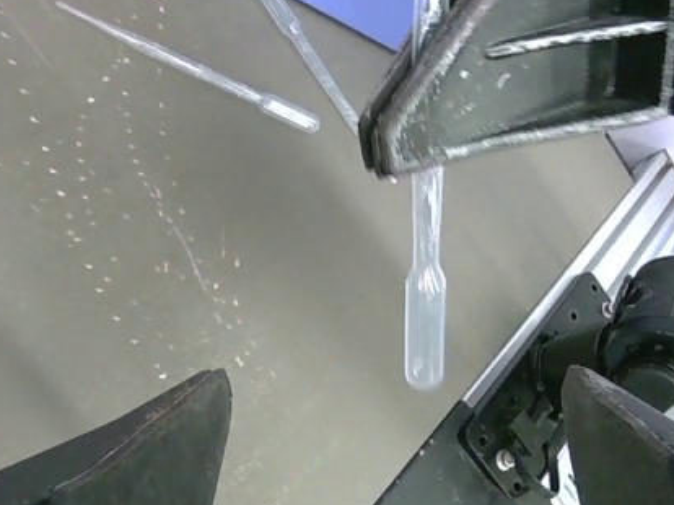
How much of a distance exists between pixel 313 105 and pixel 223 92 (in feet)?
0.198

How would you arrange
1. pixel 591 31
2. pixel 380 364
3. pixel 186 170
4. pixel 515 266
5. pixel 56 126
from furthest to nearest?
pixel 515 266, pixel 380 364, pixel 186 170, pixel 56 126, pixel 591 31

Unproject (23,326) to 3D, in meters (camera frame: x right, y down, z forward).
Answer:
(-0.142, 0.034, 0.299)

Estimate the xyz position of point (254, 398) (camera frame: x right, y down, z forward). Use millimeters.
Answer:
(-44, 79, 342)

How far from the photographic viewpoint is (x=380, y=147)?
15.1 cm

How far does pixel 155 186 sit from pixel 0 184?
0.072m

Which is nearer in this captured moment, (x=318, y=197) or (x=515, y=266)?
(x=318, y=197)

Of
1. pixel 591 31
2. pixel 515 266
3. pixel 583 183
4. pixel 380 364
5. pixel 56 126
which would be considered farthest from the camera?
pixel 583 183

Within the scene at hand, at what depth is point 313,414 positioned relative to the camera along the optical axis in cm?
35.7

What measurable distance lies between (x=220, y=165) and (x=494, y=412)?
234 mm

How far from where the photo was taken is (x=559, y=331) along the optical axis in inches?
18.30

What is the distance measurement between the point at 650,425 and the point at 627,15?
0.370ft

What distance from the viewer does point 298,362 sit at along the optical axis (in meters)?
0.362

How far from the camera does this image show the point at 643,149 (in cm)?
64.7

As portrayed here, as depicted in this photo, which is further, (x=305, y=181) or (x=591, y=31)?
(x=305, y=181)

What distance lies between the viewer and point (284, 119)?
0.406 meters

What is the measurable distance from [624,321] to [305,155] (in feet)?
0.712

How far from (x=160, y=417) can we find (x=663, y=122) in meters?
0.647

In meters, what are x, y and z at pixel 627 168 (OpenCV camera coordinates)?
(0.294, -0.085, 0.628)

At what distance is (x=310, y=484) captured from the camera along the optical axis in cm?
34.3

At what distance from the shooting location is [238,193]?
0.376 m

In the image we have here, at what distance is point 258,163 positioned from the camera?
0.388m

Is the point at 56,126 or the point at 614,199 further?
the point at 614,199
